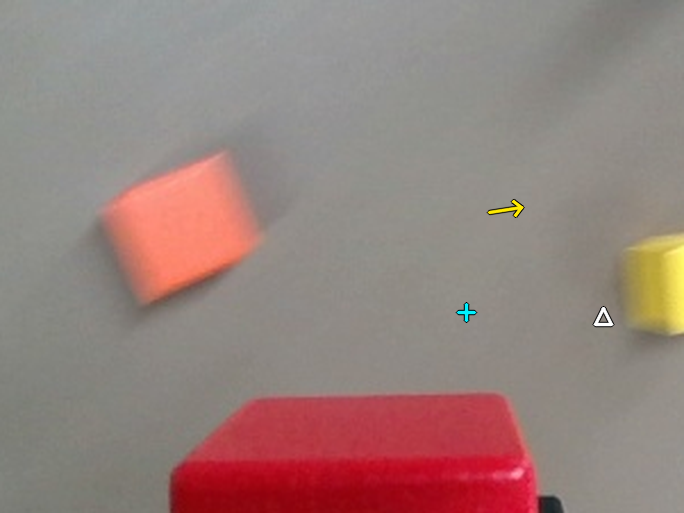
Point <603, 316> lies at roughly 21.1 inches from the camera.
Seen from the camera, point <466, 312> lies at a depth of 20.2 inches.
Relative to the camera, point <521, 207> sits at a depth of 20.4 inches.
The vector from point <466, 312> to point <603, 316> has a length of 3.6 inches.
